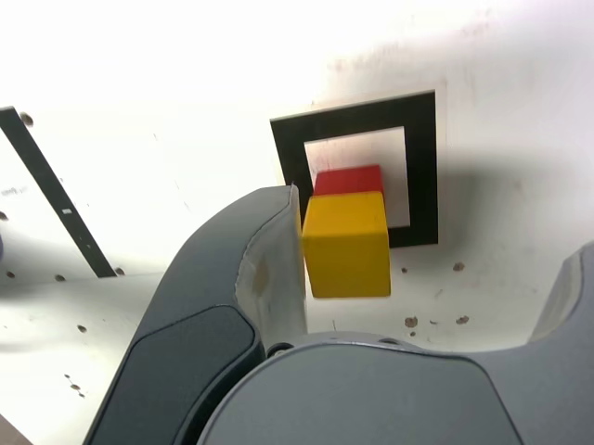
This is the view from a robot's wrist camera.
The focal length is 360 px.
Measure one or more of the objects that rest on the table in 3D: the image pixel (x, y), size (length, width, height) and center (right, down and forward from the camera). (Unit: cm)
1. red cube: [368, 178]; [4.0, 0.8, 2.8]; [3.1, -2.7, 22.4] cm

